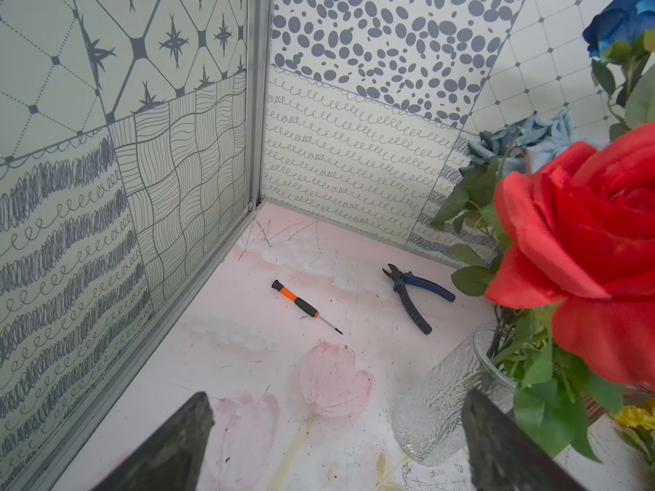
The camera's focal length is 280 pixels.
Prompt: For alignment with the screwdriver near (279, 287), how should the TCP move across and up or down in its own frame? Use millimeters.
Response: It's 100 millimeters left and 194 millimeters down.

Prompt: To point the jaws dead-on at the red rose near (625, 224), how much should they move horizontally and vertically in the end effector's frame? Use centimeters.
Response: Shift 9.0 centimeters right and 5.4 centimeters up.

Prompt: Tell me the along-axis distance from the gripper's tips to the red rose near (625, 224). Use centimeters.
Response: Approximately 1.9 centimeters.

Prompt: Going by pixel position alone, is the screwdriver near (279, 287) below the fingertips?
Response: No.

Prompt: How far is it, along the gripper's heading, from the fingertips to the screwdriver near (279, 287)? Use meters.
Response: Looks like 0.347 meters.

